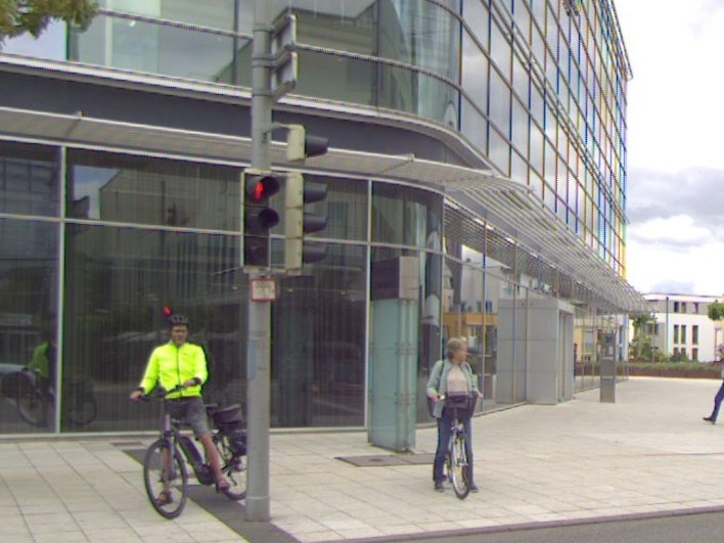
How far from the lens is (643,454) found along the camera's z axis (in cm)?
1386

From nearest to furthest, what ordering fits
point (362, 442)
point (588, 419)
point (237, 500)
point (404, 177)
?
point (237, 500), point (362, 442), point (404, 177), point (588, 419)

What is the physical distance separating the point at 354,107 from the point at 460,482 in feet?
25.4

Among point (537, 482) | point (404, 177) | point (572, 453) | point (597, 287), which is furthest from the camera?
point (597, 287)

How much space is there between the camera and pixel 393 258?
47.7 feet

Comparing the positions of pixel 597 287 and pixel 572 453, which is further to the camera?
pixel 597 287

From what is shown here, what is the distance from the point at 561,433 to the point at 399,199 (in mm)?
4924

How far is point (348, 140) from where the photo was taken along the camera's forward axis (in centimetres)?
1719

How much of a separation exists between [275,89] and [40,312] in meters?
7.20

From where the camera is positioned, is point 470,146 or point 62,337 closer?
point 62,337

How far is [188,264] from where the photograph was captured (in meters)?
16.2

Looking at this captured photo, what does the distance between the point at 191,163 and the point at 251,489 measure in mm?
8668

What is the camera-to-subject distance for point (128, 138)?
15.4 meters

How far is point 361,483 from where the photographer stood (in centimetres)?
1114

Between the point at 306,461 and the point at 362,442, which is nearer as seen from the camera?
the point at 306,461

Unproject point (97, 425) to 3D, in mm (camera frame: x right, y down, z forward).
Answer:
(-3823, 2211, 15417)

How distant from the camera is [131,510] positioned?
377 inches

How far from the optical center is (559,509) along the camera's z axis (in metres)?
9.76

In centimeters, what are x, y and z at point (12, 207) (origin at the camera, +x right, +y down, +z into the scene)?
(-491, -85, 1537)

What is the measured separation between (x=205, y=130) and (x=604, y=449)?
7148 mm

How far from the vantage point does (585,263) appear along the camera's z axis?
35455 mm

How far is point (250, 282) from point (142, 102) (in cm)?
720

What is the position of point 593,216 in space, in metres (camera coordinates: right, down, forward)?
(9.74, -2.25, 41.46)
